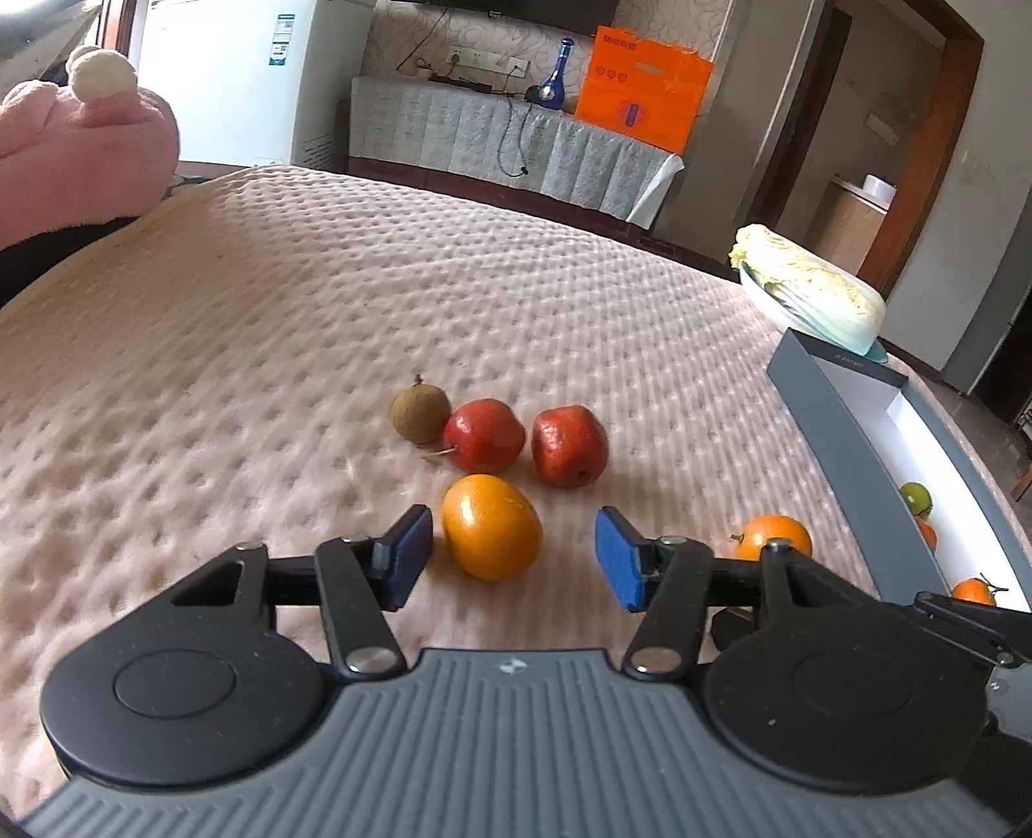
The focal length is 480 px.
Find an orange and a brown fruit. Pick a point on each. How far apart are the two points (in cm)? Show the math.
Orange: pixel (492, 527), depth: about 15.1 cm
Brown fruit: pixel (420, 411), depth: about 19.5 cm
Gap in the image plane: about 4.8 cm
Depth gap = 19.5 - 15.1 = 4.4 cm
Distance = sqrt(gap in the image plane^2 + depth gap^2) = sqrt(4.8^2 + 4.4^2) = 6.5 cm
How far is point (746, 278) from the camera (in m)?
0.450
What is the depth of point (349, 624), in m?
0.068
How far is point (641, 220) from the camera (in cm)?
165.6
